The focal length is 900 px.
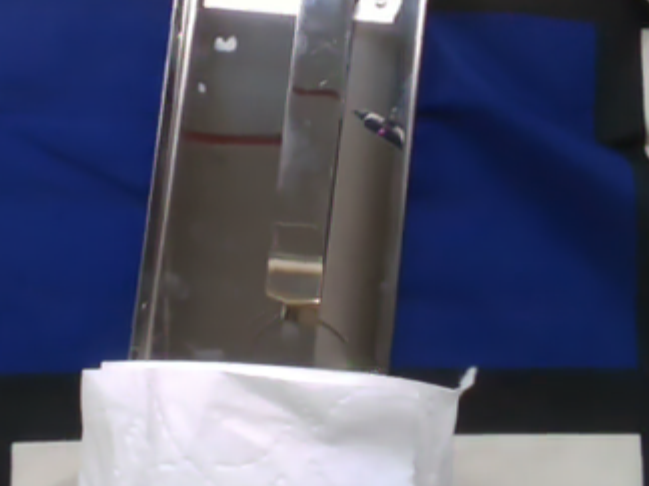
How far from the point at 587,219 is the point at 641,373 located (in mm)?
65

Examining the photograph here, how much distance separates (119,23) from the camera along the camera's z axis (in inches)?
14.46

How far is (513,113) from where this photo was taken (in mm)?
374

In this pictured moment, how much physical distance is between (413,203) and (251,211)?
6.6 cm

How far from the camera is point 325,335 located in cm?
35.1

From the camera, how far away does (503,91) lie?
0.378 meters

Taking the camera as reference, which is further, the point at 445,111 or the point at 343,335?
the point at 445,111

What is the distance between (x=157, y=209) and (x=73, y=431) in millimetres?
91

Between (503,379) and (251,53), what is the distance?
165mm

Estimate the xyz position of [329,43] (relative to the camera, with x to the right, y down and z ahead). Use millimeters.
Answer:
(2, -67, 303)

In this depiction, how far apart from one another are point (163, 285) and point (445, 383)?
117 millimetres

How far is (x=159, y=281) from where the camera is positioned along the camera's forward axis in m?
0.349

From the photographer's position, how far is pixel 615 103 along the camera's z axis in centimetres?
38.3

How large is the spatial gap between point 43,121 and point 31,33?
0.037 m

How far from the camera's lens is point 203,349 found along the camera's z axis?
346 mm

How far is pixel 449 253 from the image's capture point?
1.201 feet

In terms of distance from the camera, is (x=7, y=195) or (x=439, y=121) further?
(x=439, y=121)

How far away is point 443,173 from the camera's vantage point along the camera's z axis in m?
0.372

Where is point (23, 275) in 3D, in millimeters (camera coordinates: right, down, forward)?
(-117, 12, 347)

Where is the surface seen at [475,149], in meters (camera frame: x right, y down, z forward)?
(0.062, -0.038, 0.374)
